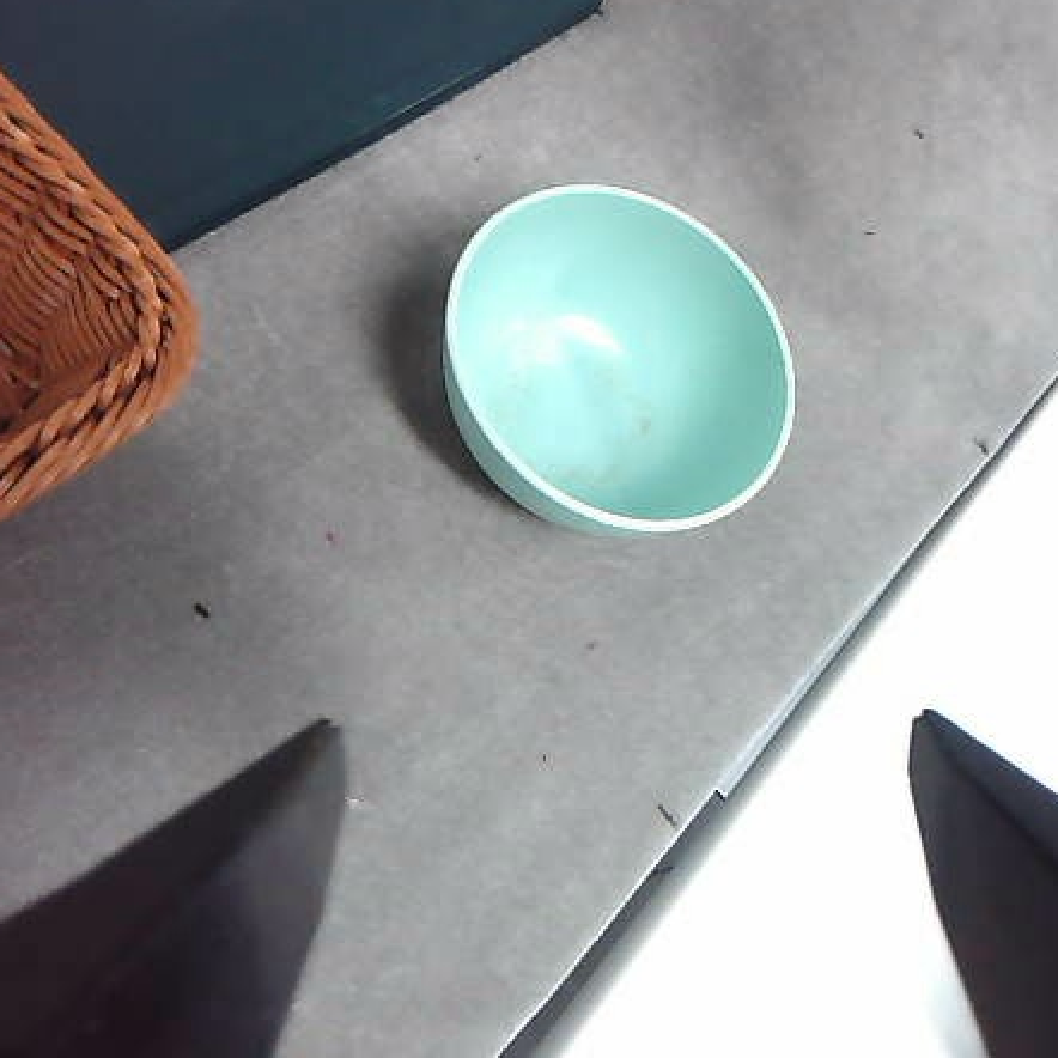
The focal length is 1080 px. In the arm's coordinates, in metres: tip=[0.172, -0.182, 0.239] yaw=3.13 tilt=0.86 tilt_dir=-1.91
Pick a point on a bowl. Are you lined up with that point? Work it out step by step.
Bowl: pixel (618, 362)
Where the gripper would land if lowered vertically: (363, 904)
Gap right in the image ≈ 0.072 m
Gap up in the image ≈ 0.189 m
Image right, in the arm's axes = (cos(yaw), sin(yaw)) = (cos(3.13), sin(3.13)) = (-1.000, 0.012)
Image up, in the arm's axes = (-sin(yaw), cos(yaw)) = (-0.012, -1.000)
Move = gap right × image right + gap up × image up = 0.072 × (-1.000, 0.012) + 0.189 × (-0.012, -1.000) = (-0.074, -0.188) m
New position = tip + move = (0.172, -0.182) + (-0.074, -0.188) = (0.098, -0.370) m
Length of the move = √((-0.074)² + (-0.188)²) = 0.202 m
Lined up (within 0.02 m)? 0.202 ≥ 0.02, so no
